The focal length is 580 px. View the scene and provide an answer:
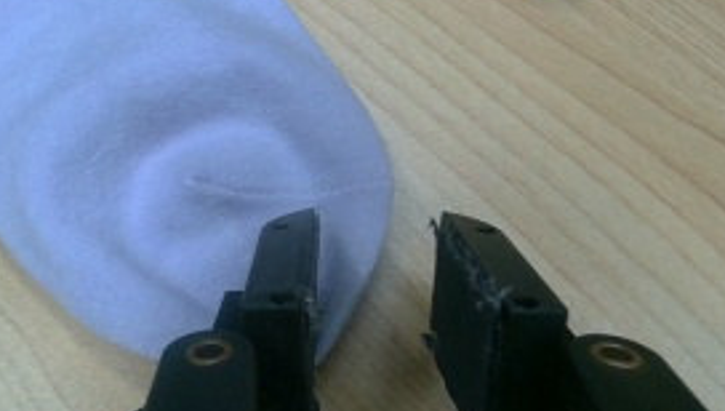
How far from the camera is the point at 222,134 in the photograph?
103 millimetres

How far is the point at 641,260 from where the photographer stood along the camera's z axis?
0.403ft

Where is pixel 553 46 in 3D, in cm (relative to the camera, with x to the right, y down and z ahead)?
(4.5, -3.7, 14.3)

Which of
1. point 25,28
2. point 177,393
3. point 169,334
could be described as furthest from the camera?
point 25,28

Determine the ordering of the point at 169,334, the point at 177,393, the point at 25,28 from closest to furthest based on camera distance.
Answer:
the point at 177,393, the point at 169,334, the point at 25,28

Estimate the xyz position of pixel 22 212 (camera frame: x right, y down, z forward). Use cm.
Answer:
(-5.8, 0.1, 9.5)

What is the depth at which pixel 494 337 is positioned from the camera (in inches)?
2.76

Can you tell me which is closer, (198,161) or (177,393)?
(177,393)

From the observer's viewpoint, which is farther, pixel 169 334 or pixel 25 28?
pixel 25 28

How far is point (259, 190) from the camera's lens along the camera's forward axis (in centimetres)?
10.1

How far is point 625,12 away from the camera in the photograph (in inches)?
5.90

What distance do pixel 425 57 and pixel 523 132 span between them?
28 millimetres

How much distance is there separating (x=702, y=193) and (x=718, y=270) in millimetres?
18

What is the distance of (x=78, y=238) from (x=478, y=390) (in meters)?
0.07

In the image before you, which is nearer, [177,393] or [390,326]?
[177,393]

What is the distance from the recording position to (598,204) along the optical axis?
0.13 metres

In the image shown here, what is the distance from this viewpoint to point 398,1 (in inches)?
5.67

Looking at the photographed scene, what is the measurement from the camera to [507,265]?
7.8 centimetres

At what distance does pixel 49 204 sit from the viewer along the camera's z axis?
0.10 meters

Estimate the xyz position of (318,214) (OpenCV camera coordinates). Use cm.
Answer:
(-0.7, 0.2, 9.5)

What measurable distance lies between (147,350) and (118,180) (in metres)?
0.03

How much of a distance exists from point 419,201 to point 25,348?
8.2cm

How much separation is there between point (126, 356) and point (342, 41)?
0.278ft
